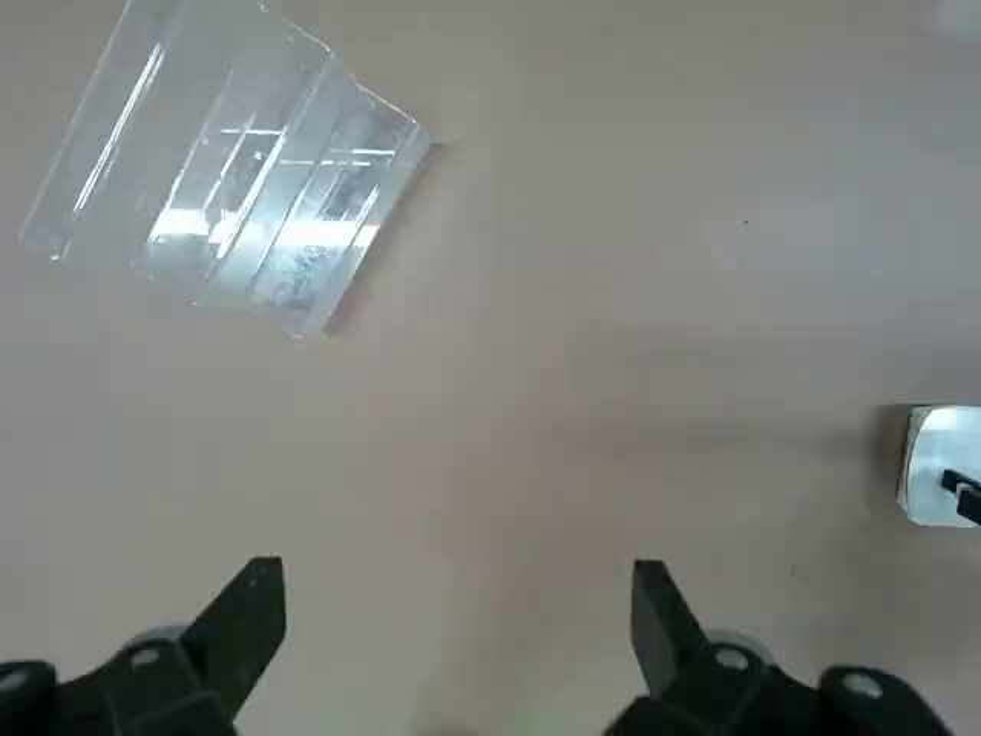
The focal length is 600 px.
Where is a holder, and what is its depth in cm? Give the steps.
Location: (230, 184)
Endpoints: (83, 97), (376, 237)
Apparent size = √((376 − 83)² + (237 − 97)²) = 325 px
Real size ≈ 30.6 cm
Distance = focal length × real size ÷ apparent size = 600 × 30.6 ÷ 325 = 56.5 cm
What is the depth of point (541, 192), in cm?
61.3
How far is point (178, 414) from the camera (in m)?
0.659
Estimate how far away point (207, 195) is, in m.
0.600
